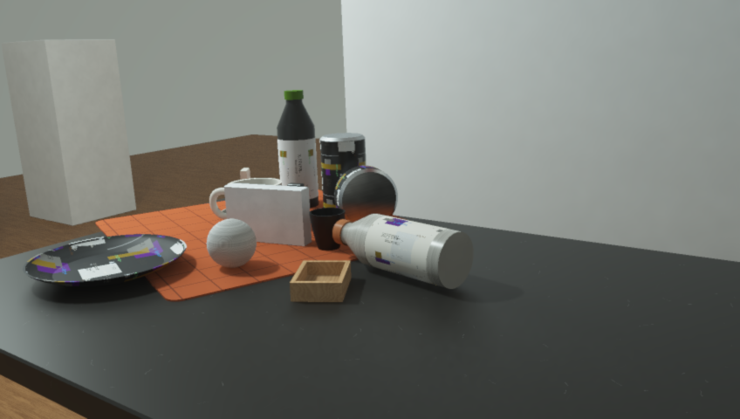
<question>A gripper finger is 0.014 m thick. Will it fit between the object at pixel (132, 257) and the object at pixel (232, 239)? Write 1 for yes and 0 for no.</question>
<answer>1</answer>
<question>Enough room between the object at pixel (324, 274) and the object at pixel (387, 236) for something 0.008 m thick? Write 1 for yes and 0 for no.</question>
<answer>1</answer>
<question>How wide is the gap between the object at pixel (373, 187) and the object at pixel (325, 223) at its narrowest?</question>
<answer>0.046 m</answer>
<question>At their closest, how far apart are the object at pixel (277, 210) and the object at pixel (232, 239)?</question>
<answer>0.065 m</answer>
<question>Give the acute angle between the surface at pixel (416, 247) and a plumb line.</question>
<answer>29°</answer>
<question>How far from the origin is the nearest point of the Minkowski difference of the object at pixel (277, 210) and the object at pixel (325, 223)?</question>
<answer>0.009 m</answer>
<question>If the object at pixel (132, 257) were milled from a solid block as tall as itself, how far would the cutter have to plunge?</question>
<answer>0.015 m</answer>
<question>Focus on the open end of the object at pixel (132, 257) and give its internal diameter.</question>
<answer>0.172 m</answer>
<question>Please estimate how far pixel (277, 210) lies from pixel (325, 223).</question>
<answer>0.078 m</answer>
